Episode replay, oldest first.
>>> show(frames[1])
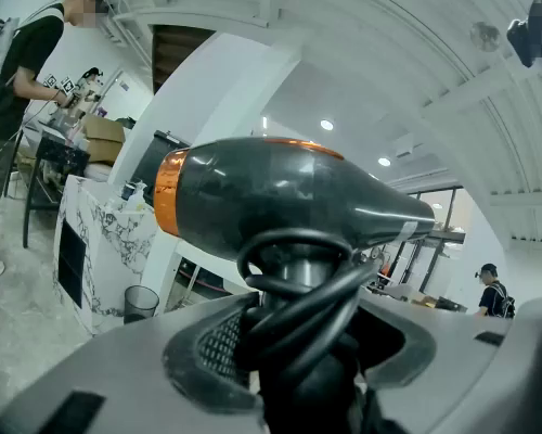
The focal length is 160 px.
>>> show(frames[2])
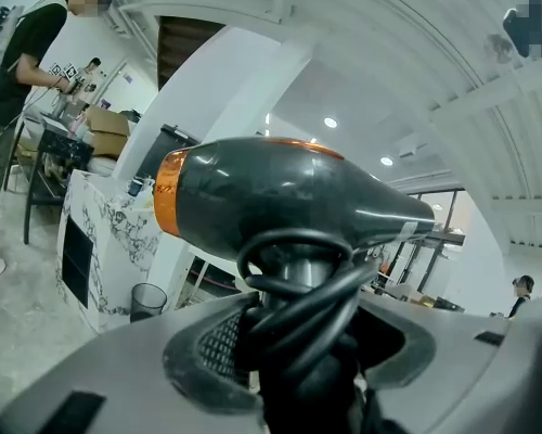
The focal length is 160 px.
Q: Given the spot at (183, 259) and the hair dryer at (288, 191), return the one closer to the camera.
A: hair dryer at (288, 191)
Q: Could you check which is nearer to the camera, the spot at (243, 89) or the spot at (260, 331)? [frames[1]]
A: spot at (260, 331)
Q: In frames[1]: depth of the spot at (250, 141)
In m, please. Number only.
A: 0.091
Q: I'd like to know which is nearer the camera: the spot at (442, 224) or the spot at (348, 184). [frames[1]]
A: spot at (348, 184)
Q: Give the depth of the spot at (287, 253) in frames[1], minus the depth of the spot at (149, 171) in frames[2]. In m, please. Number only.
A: -1.192
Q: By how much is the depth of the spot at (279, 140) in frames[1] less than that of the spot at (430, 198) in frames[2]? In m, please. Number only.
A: 4.385
